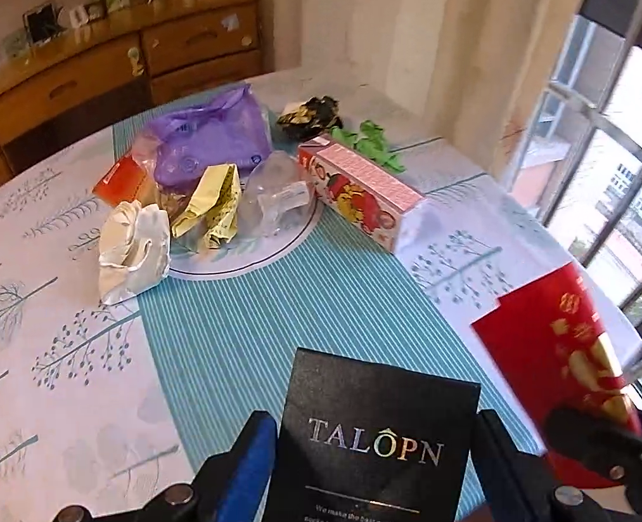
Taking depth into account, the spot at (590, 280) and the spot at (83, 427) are 19.5 inches apart.
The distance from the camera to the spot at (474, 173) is 17.5 inches.
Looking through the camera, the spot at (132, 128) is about 21.0 inches away.
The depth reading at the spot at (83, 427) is 9.9 inches.
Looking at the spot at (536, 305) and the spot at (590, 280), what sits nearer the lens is the spot at (536, 305).
